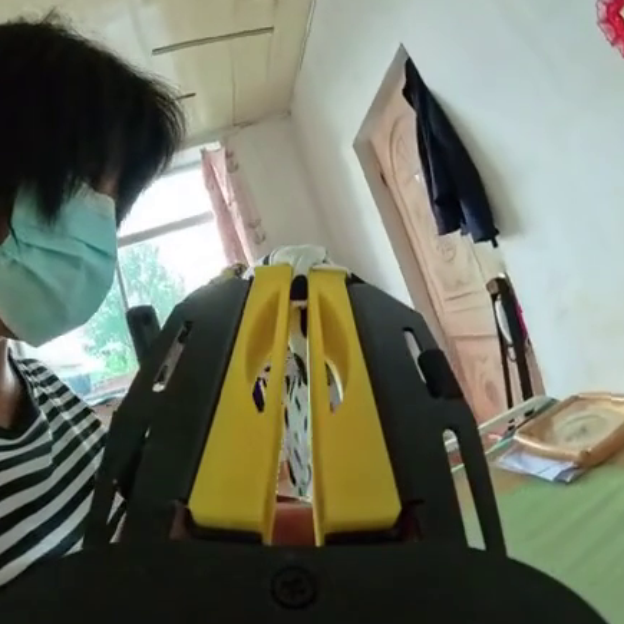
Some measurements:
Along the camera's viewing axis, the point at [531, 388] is 5.0 feet out.
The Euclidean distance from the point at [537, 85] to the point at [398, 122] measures 3.5 feet.
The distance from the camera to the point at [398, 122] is 6.7 feet.
